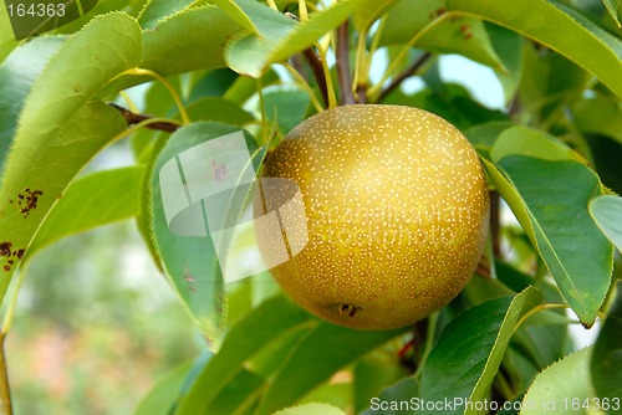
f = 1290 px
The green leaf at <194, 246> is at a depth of 0.437m.
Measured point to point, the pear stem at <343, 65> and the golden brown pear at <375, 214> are 0.097m apart.
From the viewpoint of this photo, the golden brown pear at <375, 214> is 0.438m away.
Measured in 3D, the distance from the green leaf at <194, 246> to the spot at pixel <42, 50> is 0.084m.
